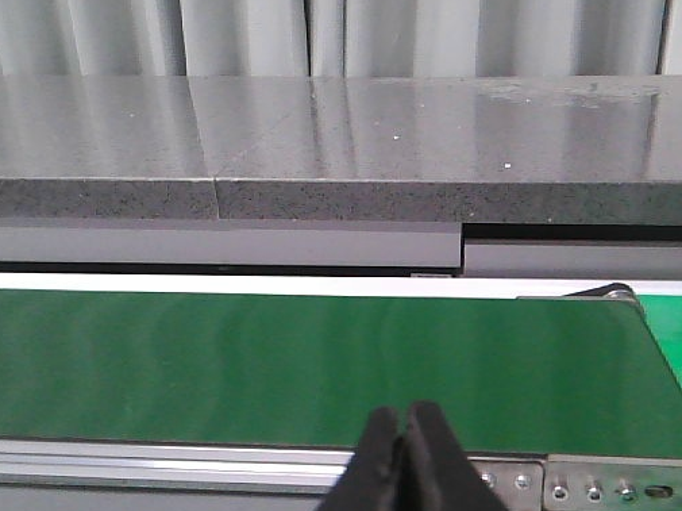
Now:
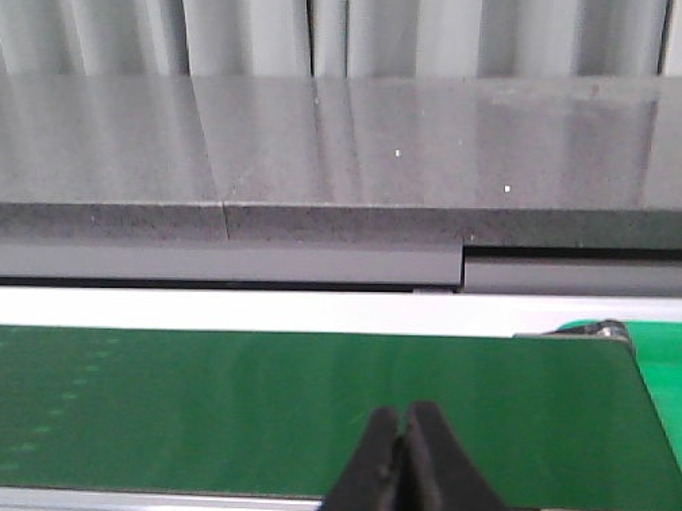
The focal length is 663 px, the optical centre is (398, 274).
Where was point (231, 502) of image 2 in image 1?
[214, 452]
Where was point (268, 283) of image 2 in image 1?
[261, 265]
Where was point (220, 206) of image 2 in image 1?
[212, 181]
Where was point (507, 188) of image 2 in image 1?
[507, 165]
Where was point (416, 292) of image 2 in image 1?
[414, 276]
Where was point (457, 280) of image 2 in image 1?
[456, 263]
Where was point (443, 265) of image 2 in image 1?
[442, 247]
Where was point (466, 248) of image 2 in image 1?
[465, 226]
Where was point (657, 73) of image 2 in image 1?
[656, 73]
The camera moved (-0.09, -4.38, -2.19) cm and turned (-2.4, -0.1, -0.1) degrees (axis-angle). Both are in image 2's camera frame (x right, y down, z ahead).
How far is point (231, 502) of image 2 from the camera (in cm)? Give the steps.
In image 1: (214, 452)
Lens distortion: small
With the camera's turn undone = (214, 452) rotated by (2.4, 0.1, 0.1) degrees = (217, 422)
Shift in y = 422 - 502 = -80 px
Pixels from centre = 422 - 274 = 148 px
Depth = (focal length * move down - pixels from centre * move ahead) / shift = (663 * (-4.38) - 148 * (-2.19)) / (-80) = (-2903.94 - (-324.12)) / (-80) = -2579.82 / (-80) = 32.2 cm
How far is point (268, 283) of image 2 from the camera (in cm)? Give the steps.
In image 1: (261, 265)
Lens distortion: small
With the camera's turn undone = (261, 265) rotated by (2.4, 0.1, 0.1) degrees = (262, 237)
Shift in y = 237 - 283 = -46 px
Pixels from centre = 237 - 274 = -37 px
Depth = (focal length * move down - pixels from centre * move ahead) / shift = (663 * (-4.38) - (-37) * (-2.19)) / (-46) = (-2903.94 - 81.03) / (-46) = -2984.97 / (-46) = 64.9 cm
